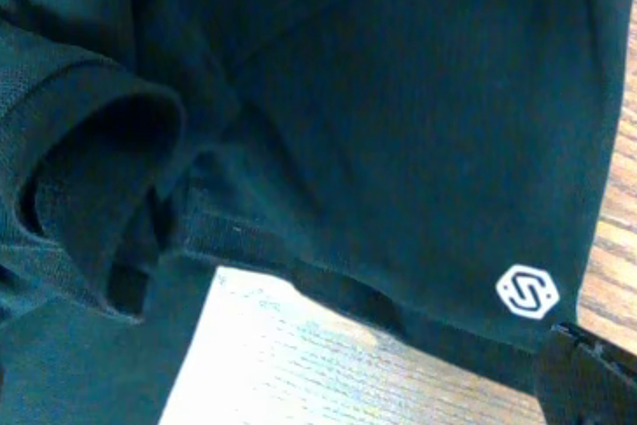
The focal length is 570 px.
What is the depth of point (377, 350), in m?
0.201
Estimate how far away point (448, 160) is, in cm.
18.6
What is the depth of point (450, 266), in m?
0.187
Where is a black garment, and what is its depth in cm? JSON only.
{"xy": [233, 53], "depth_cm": 17.6}
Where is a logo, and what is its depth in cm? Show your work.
Location: (524, 287)
Opposite edges: (507, 271), (547, 310)
Span in the image = √((547 − 507)² + (310 − 271)²) = 56 px
Real span ≈ 1.9 cm
Distance = focal length × real span ÷ span in the image = 570 × 1.9 ÷ 56 = 19.3 cm
